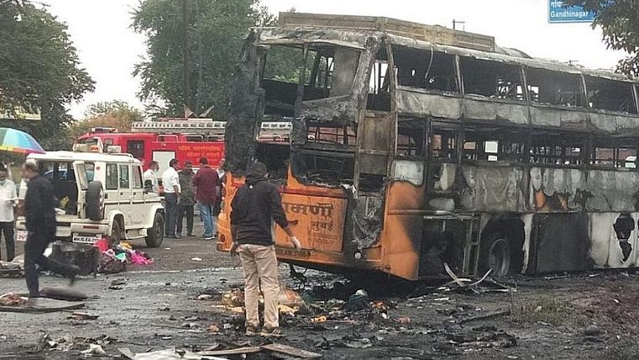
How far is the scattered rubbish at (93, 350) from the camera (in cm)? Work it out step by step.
Edge pixels: (81, 351), (105, 352)
True span ≈ 21.9 cm
Apparent span = √((105 - 81)² + (352 - 351)²) = 24 px
Focal length ≈ 1000 px
Distance = focal length · true span / apparent span = 1000 · 21.9 / 24 = 912.5 cm
